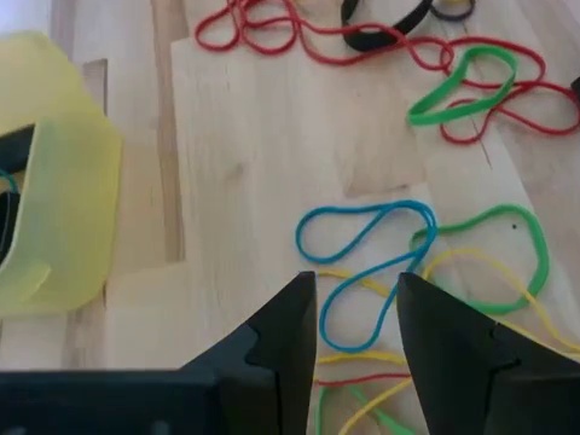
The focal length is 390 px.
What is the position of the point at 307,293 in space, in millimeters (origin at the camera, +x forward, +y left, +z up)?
(90, -4, -17)

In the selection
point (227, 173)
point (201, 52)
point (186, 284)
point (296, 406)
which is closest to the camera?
point (296, 406)

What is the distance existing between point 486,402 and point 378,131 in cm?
17.5

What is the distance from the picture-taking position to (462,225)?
0.184 metres

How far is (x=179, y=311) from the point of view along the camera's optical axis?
0.645ft

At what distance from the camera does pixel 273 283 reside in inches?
7.59

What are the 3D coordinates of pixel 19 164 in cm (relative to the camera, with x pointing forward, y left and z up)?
(23.2, 15.2, 3.0)

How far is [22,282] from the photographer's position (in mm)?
154

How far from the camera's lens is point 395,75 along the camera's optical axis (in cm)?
22.6

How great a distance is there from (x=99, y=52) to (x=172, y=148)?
0.102m

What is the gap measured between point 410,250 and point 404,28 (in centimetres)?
13.6

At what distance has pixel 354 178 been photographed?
0.676 feet

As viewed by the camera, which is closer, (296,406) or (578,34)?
(296,406)

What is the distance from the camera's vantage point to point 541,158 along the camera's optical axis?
0.626ft

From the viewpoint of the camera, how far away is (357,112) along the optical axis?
221 mm

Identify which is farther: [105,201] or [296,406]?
[105,201]

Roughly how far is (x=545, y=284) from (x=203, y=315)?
161mm

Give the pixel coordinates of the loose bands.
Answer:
(476, 97)
